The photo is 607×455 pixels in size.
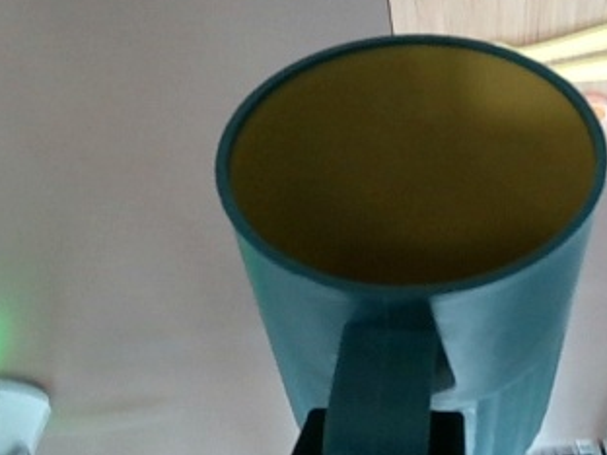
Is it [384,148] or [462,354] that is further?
[384,148]

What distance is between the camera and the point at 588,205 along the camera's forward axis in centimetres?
14.0

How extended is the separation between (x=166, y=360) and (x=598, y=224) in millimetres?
646

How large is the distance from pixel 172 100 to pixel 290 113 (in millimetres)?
540

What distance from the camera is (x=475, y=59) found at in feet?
0.57

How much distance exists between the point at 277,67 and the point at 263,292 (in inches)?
21.24

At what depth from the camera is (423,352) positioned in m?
0.13

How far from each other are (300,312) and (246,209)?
0.04 metres

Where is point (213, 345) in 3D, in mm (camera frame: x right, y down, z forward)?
(-124, 166, 1116)

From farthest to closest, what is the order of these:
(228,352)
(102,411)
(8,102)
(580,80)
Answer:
(102,411)
(228,352)
(8,102)
(580,80)

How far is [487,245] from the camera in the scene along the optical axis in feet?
0.69

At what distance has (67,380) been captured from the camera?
1.19m

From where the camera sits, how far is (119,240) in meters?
0.89

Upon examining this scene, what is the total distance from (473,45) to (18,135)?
2.099 feet

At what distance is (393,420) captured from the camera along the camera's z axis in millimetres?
126

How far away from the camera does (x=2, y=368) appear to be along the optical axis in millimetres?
1150

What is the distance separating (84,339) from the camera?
1.09 meters

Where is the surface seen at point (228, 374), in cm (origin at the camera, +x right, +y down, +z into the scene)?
(-11.0, 22.5, 120.3)

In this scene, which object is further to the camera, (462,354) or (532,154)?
(532,154)

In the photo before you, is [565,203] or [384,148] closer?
[565,203]

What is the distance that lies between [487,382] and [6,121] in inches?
25.94

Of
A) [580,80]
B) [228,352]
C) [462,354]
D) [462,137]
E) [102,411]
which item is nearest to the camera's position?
[462,354]

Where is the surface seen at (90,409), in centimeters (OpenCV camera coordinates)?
(-33.4, 29.0, 129.1)
